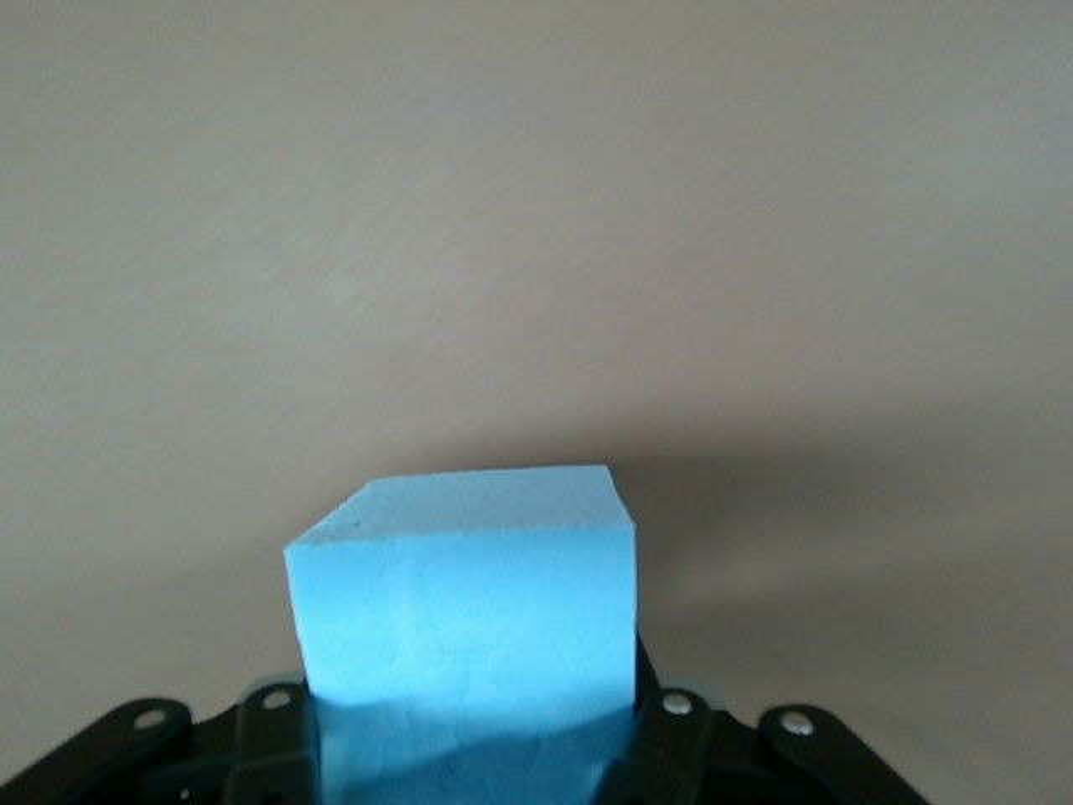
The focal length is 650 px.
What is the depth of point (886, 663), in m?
0.179
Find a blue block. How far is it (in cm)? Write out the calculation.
Position in the image: (463, 602)
Opposite edges: (299, 635), (634, 635)
Apparent size = 634 - 299 = 335 px
Real size ≈ 5.7 cm
Depth = focal length · real size / apparent size = 650 · 5.7 / 335 = 11.1 cm
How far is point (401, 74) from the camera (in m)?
0.168
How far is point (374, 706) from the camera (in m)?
0.111
